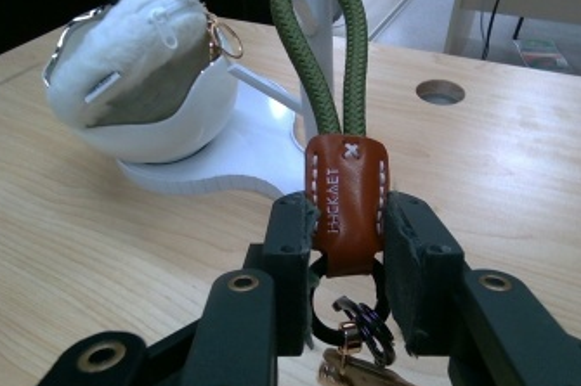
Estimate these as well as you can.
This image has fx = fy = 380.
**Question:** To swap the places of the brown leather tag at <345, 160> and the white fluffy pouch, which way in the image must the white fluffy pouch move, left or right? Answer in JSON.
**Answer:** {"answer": "right"}

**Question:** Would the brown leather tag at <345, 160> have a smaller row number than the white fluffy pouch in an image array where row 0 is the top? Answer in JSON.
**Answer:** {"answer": "no"}

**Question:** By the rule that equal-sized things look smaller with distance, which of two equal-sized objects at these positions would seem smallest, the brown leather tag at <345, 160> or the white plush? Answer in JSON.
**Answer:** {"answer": "the white plush"}

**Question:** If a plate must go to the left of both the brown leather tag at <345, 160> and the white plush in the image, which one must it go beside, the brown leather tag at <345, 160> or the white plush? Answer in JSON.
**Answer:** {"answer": "the white plush"}

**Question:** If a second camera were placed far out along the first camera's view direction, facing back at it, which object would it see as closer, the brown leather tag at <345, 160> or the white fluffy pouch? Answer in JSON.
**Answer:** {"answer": "the white fluffy pouch"}

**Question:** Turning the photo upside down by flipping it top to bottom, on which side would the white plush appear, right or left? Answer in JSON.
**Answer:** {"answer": "left"}

